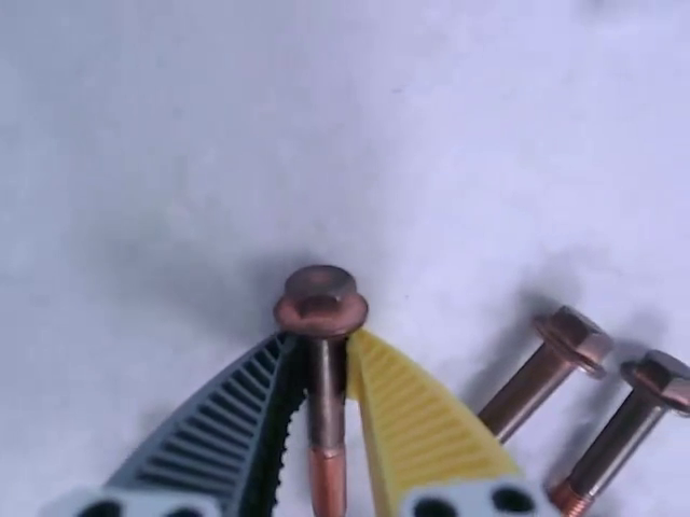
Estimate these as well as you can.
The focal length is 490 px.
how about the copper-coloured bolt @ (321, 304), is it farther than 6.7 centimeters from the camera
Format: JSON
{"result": true}
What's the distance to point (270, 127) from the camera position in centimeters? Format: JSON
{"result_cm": 10.6}
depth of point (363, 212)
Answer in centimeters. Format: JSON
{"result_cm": 11.5}
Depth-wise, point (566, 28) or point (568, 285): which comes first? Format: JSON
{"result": "point (566, 28)"}
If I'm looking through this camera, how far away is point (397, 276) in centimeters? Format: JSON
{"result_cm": 12.1}
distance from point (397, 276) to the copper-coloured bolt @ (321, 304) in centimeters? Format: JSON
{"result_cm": 2.4}
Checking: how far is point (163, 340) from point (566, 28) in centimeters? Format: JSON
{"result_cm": 11.8}
